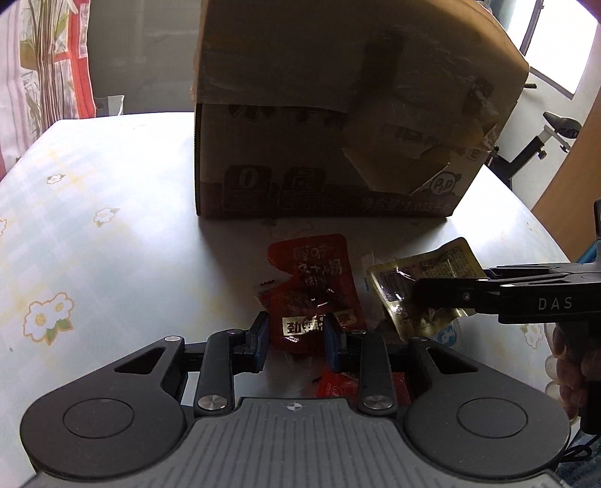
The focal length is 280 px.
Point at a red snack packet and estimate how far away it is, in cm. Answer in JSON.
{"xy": [320, 287], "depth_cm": 17.8}
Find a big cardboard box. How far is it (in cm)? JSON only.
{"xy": [334, 107], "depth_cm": 17.0}
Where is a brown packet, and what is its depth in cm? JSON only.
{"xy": [391, 280], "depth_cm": 16.4}
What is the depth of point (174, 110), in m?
1.193
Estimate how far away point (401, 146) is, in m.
0.198
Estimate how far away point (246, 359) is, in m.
0.099
